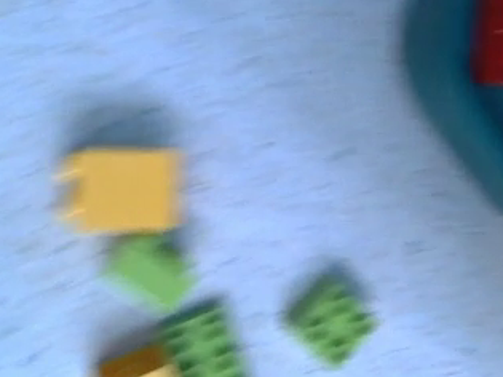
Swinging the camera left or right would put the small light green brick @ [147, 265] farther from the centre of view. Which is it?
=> right
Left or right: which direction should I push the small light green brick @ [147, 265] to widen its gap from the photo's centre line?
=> left
